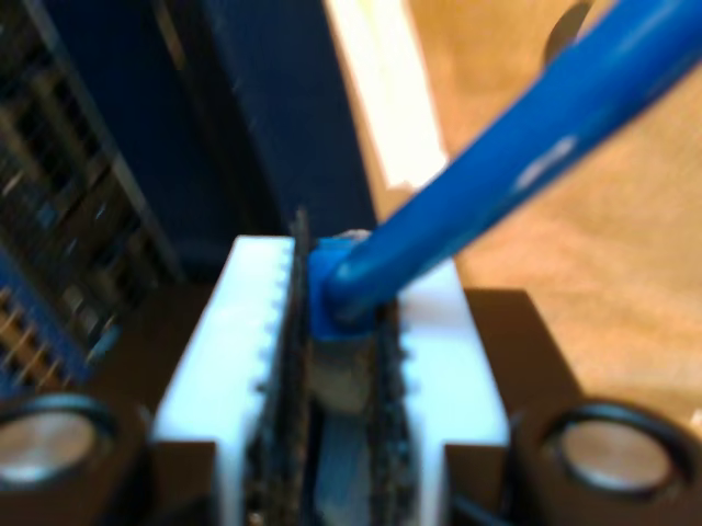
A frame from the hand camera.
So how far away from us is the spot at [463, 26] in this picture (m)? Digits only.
0.374
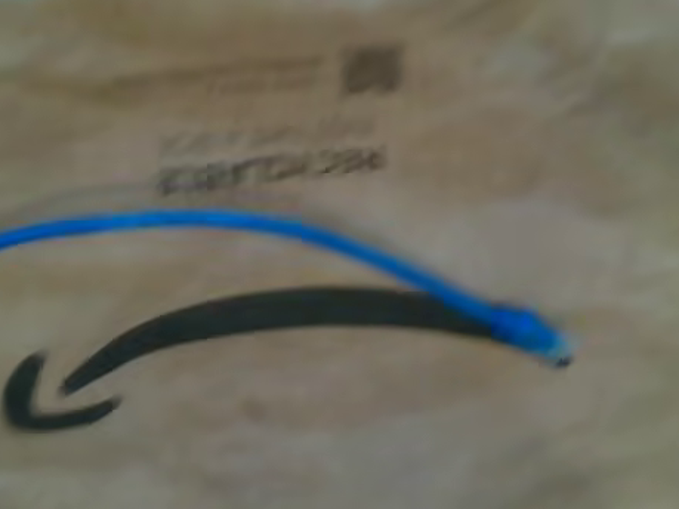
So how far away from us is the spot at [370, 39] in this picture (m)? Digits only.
0.368
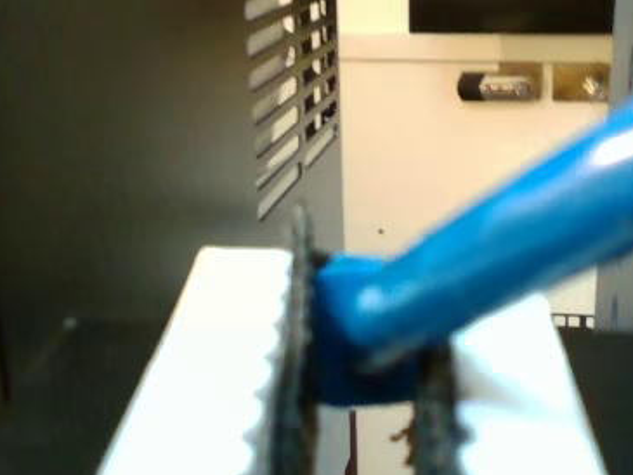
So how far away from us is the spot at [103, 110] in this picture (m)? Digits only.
0.334
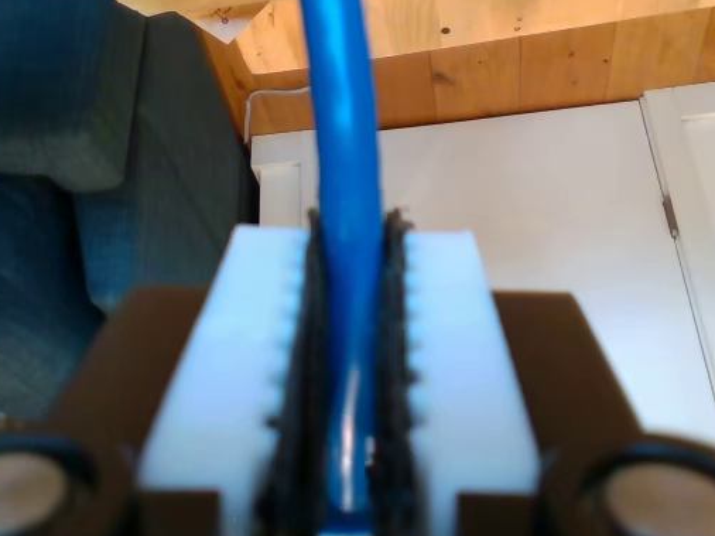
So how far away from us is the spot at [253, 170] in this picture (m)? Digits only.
2.190
